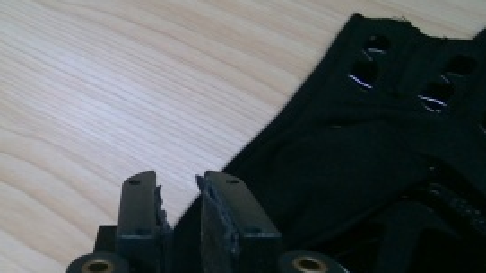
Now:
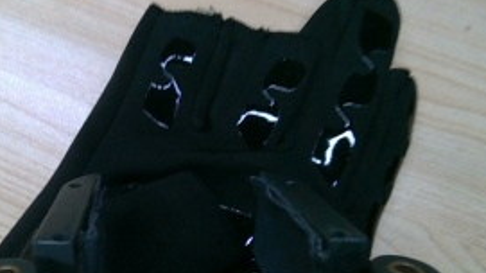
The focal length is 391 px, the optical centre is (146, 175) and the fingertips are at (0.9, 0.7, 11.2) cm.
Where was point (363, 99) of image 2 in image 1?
out of view
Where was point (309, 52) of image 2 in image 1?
[480, 53]
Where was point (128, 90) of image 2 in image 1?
[335, 67]
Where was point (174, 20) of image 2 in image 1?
[373, 24]
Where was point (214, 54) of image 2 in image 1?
[403, 48]
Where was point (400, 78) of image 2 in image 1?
out of view
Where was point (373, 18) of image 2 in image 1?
out of view
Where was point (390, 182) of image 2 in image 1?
out of view
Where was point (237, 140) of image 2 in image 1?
[421, 105]
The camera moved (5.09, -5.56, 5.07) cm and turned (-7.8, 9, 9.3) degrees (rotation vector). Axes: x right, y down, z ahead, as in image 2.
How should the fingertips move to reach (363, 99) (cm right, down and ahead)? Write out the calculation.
Match in image 1: out of view, so can't triangulate
Depth by eye ≈ 13.7 cm
Right of the camera = (x - centre x) · depth / focal length = (363 - 146) · 13.7 / 391 = 7.6 cm
Down from the camera = (y - centre y) · depth / focal length = (99 - 175) · 13.7 / 391 = -2.7 cm
Offset = (right, down, depth) - fingertips = (7.6, -2.7, 13.7) - (0.9, 0.7, 11.2) = (6.7, -3.4, 2.5) cm
Between the fingers? no
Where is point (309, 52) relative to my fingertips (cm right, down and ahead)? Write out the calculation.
Match in image 1: (480, 53)
Lens distortion: small
Corrected for the turn = (480, 53) rotated by (7.8, -9, -9.3) degrees = (375, -37)
Shift in y = -37 - 52 = -89 px
Pixels from centre = -37 - 175 = -212 px
Depth = (focal length · move down - pixels from centre · move ahead) / shift = (391 · (-5.56) - (-212) · 5.07) / (-89) = (-2173.96 - (-1074.84)) / (-89) = -1099.12 / (-89) = 12.3 cm
Right of the camera = (x - centre x) · depth / focal length = (309 - 146) · 12.3 / 391 = 5.1 cm
Down from the camera = (y - centre y) · depth / focal length = (52 - 175) · 12.3 / 391 = -3.9 cm
Offset = (right, down, depth) - fingertips = (5.1, -3.9, 12.3) - (0.9, 0.7, 11.2) = (4.2, -4.6, 1.1) cm
Between the fingers? no
